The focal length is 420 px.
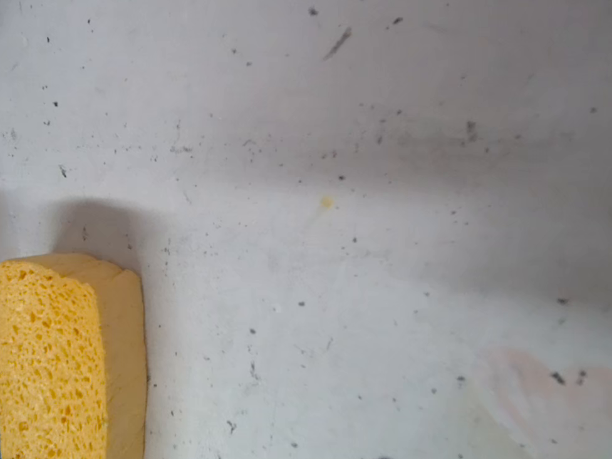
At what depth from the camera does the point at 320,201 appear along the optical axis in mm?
158

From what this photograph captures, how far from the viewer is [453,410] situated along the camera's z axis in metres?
0.153

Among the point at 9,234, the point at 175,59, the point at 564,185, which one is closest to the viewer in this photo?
the point at 564,185

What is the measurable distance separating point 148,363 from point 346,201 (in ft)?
0.359

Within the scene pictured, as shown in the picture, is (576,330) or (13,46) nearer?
(576,330)

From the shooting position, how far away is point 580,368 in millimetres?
145

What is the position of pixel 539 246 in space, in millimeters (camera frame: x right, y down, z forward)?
(64, 5, 145)

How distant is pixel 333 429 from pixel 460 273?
0.225 feet

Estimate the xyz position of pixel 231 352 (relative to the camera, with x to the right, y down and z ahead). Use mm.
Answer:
(-32, 48, 170)

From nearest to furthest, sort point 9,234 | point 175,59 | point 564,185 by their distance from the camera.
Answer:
point 564,185, point 175,59, point 9,234

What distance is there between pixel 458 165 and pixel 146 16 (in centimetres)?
13.1

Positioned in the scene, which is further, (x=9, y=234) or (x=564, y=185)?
(x=9, y=234)

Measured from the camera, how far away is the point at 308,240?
0.524ft

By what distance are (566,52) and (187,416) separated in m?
0.176

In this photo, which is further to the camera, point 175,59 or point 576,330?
point 175,59

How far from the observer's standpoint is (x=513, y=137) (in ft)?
0.474

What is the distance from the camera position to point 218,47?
0.162 m

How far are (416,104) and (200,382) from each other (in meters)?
0.128

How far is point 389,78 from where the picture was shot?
0.493ft

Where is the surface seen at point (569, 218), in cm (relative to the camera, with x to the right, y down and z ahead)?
(7.1, -0.3, 14.3)

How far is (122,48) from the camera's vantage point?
172 mm

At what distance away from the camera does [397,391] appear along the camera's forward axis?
15.6 centimetres
